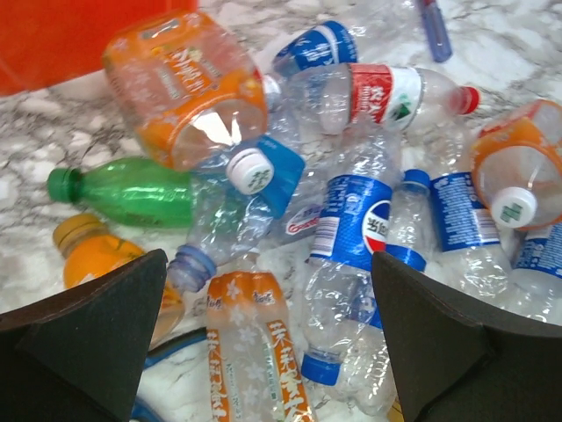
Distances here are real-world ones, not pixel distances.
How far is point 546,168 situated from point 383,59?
231mm

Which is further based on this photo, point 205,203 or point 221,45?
point 221,45

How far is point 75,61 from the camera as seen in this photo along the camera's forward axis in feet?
1.063

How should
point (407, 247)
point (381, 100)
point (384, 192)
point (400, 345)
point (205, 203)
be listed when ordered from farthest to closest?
point (381, 100) → point (407, 247) → point (384, 192) → point (205, 203) → point (400, 345)

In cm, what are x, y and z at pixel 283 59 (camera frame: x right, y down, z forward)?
(-0.1, -15.7, 34.6)

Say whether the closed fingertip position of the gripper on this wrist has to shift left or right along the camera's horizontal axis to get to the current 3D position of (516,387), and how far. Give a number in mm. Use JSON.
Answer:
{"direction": "right", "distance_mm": 47}

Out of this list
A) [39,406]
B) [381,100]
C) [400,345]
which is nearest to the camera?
[39,406]

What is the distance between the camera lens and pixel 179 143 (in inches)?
9.76

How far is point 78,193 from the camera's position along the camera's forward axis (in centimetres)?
28.2

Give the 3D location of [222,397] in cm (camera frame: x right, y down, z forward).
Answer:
(-4.9, 14.4, 27.1)

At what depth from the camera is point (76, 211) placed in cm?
31.5

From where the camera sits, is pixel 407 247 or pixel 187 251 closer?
pixel 187 251

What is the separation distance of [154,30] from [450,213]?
32.6cm

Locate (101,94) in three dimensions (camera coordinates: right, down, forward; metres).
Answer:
(-0.185, -0.122, 0.345)

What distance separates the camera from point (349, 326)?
28.8 cm

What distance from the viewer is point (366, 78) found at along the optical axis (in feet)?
1.067

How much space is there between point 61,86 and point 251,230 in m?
0.248

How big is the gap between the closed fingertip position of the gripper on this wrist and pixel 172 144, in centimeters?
14.1

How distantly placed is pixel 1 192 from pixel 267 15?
1.103ft

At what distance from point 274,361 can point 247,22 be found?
366 millimetres

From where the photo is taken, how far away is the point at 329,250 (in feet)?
0.921

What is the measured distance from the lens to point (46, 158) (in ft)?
1.051

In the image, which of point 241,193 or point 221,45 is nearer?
point 241,193

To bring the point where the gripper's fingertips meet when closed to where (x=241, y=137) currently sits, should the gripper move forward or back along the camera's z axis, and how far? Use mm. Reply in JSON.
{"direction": "forward", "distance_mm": 112}

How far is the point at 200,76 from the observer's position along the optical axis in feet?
0.942

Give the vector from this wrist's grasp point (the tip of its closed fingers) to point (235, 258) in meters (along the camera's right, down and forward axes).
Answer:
(-0.032, 0.016, 0.128)

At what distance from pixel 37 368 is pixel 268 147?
252 millimetres
